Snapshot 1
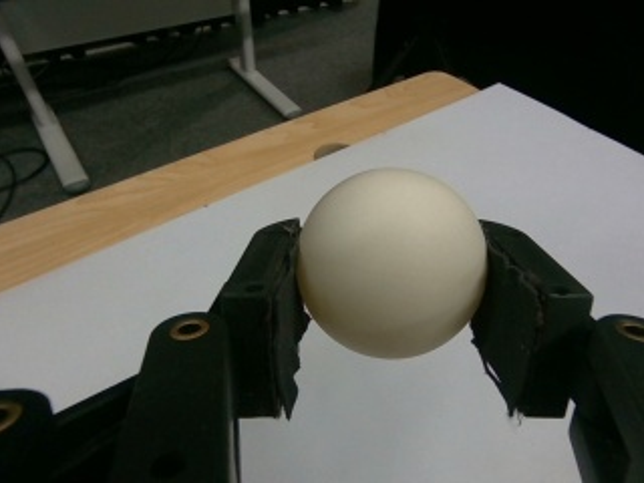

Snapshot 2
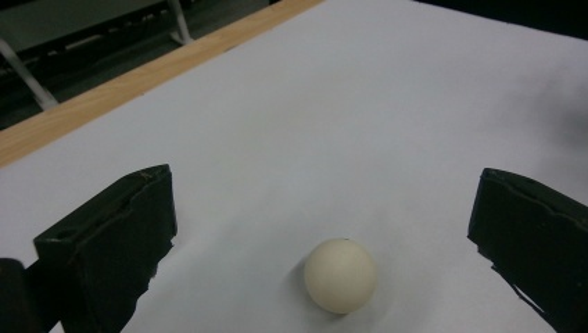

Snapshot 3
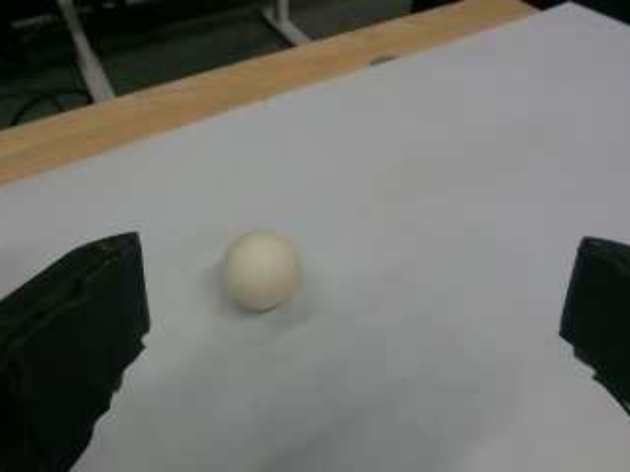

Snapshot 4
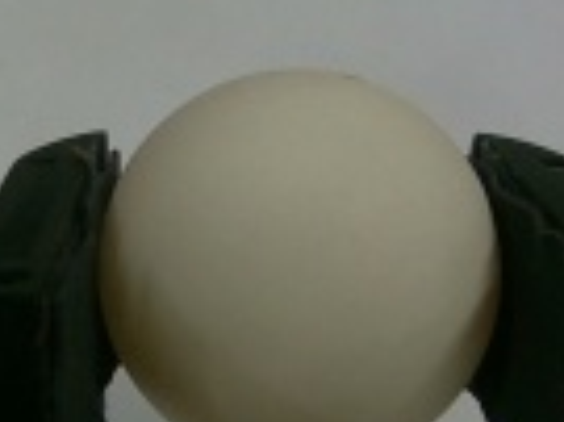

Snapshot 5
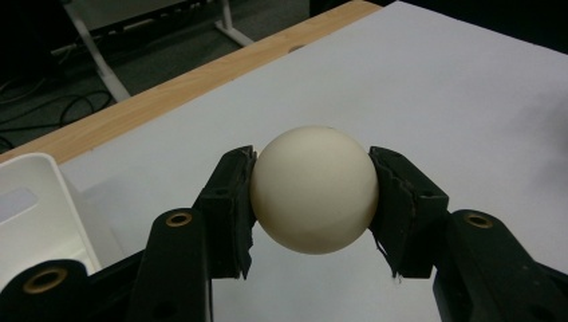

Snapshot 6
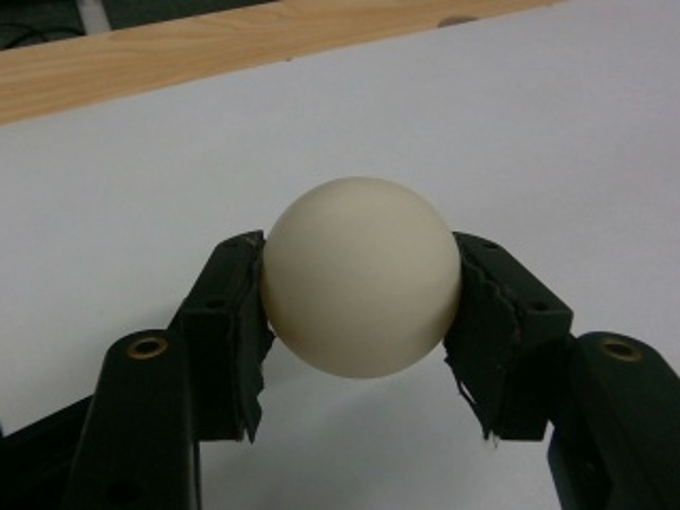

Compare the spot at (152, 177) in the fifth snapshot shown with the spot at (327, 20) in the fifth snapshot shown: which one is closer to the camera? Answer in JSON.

{"value": "spot at (152, 177) in the fifth snapshot shown"}

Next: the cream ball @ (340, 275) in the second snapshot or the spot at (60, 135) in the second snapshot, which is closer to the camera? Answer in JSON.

{"value": "cream ball @ (340, 275) in the second snapshot"}

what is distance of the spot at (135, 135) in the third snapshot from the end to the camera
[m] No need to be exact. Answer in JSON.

{"value_m": 0.26}

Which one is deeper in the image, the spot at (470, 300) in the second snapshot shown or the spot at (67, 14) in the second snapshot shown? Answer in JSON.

{"value": "spot at (67, 14) in the second snapshot shown"}

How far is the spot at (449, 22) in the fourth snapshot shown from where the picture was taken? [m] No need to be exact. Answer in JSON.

{"value_m": 0.29}

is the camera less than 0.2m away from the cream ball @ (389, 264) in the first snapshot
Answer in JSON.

{"value": true}

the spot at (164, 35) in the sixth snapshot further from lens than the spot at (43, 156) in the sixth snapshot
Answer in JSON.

{"value": true}

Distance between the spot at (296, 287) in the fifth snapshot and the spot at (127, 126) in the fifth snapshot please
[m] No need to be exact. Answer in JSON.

{"value_m": 0.31}

